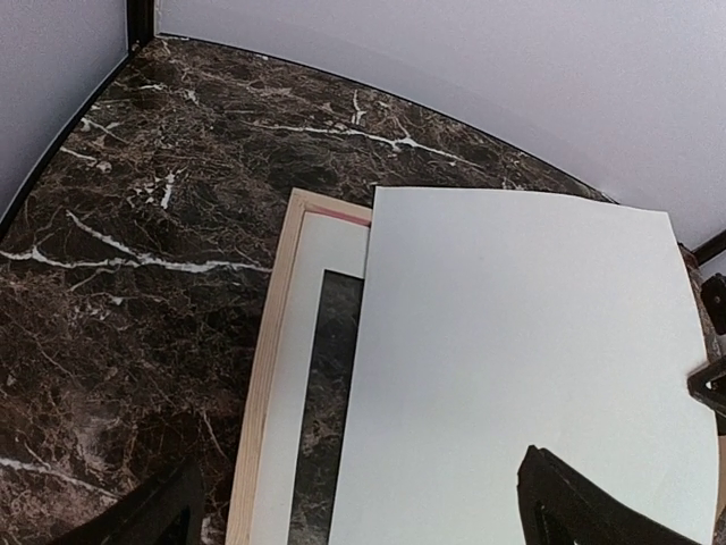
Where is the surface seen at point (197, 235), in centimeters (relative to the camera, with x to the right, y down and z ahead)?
(-12.5, -3.1, 29.7)

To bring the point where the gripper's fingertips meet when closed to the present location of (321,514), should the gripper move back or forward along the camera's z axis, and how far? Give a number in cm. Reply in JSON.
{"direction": "forward", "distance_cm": 13.5}

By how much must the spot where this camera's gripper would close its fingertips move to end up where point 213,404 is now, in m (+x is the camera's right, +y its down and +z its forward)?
(-0.097, 0.035, 0.151)

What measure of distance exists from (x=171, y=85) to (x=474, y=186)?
14.50 inches

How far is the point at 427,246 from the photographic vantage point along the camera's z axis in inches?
13.80

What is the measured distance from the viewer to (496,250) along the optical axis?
35.7 cm

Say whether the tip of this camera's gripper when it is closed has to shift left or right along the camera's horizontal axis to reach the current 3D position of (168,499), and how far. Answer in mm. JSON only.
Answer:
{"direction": "left", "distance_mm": 45}

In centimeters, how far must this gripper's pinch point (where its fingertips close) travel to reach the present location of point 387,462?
18.5

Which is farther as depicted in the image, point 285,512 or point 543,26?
point 543,26

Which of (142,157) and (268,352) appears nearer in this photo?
(268,352)

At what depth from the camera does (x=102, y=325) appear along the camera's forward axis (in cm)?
23.9

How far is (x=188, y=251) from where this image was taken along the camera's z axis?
0.288m

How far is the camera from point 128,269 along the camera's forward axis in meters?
0.264

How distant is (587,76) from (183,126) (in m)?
0.516

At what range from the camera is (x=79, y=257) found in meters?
0.254

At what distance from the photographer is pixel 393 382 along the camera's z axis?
0.287m

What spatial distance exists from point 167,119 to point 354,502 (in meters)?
0.378

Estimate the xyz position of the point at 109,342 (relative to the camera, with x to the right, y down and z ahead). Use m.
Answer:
(-0.172, 0.048, 0.236)

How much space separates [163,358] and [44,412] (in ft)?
0.327

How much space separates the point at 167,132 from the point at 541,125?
504mm

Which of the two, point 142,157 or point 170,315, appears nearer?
point 170,315

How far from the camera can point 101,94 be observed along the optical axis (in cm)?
33.0

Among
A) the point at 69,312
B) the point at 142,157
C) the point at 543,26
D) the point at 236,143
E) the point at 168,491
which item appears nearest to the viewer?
the point at 168,491

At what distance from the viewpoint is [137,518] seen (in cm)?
6.0

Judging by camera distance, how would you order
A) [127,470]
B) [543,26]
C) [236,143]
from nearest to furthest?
1. [127,470]
2. [236,143]
3. [543,26]

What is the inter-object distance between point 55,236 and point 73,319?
0.077 m

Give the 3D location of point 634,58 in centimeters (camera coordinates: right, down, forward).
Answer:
(38.6, -29.5, 37.9)
